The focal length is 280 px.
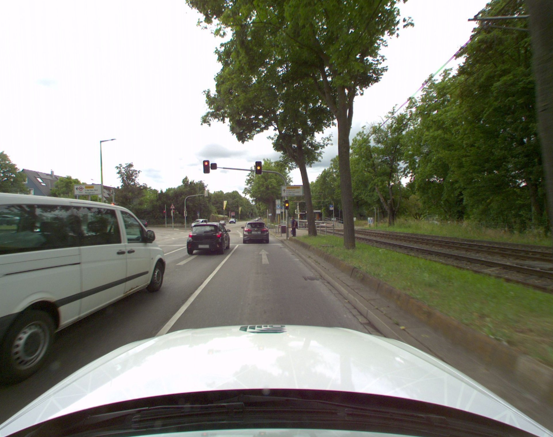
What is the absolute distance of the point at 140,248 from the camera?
519 centimetres

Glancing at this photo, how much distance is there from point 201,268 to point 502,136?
17187 millimetres

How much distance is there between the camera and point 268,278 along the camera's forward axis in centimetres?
723

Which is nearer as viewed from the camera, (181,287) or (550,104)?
(550,104)

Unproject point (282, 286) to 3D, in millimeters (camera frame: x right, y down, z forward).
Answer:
(111, 1545, 6468)

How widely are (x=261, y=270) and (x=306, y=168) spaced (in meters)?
10.9

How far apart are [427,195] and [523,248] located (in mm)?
19654

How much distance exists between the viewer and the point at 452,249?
1418cm

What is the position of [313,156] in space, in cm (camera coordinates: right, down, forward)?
(228, -388, 1796)

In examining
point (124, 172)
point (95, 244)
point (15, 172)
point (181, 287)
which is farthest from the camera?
point (124, 172)

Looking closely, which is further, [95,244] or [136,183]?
[136,183]

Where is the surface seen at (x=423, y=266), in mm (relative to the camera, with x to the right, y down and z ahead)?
(3398, 1104, 6795)

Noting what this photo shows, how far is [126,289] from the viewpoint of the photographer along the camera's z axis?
15.3 ft

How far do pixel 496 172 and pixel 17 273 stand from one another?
75.6 ft

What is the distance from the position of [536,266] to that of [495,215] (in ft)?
61.2

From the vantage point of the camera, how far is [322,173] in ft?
214

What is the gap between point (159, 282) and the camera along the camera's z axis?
20.3 ft

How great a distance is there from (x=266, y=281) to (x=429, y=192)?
32.9m

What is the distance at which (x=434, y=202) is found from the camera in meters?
32.7

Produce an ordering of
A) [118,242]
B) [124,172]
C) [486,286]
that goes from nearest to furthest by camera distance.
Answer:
[118,242] → [486,286] → [124,172]

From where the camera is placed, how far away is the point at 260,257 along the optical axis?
37.6ft

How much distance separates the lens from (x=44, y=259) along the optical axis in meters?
2.85

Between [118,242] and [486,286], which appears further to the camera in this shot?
[486,286]
